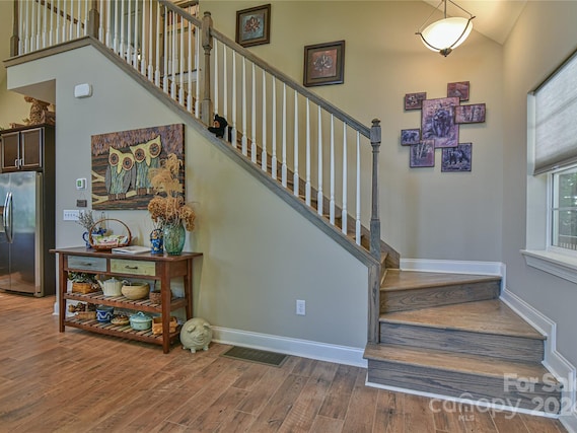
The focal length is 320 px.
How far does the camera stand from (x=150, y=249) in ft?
9.76

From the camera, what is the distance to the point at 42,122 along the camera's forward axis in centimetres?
436

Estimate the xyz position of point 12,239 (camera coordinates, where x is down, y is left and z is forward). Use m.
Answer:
(0.33, 3.91, 4.45)

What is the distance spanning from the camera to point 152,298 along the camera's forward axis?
2.75m

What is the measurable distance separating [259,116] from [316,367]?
9.08 feet

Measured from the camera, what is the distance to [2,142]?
15.2ft

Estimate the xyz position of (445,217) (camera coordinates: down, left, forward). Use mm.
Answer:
(11, -1642, 3351)

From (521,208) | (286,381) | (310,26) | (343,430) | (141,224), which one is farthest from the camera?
(310,26)

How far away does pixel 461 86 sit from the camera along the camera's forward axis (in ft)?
10.7

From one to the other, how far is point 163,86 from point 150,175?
3.20 ft

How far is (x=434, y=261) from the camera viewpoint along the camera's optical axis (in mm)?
3377

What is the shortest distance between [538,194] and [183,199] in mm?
2926

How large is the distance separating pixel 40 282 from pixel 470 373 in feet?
16.8

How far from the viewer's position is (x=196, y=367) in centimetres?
240

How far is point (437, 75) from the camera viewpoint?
10.9ft

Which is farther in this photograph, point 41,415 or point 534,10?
point 534,10

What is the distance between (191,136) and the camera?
9.73ft

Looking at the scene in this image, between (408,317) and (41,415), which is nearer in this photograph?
(41,415)

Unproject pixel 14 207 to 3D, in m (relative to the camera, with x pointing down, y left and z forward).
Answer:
(-0.13, 3.84, 4.40)

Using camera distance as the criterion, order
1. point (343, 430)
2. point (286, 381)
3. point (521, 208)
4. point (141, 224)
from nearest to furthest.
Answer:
point (343, 430), point (286, 381), point (521, 208), point (141, 224)

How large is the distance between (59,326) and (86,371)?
1.21m

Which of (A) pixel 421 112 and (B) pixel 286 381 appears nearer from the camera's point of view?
(B) pixel 286 381

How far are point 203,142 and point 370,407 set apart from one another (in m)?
2.45
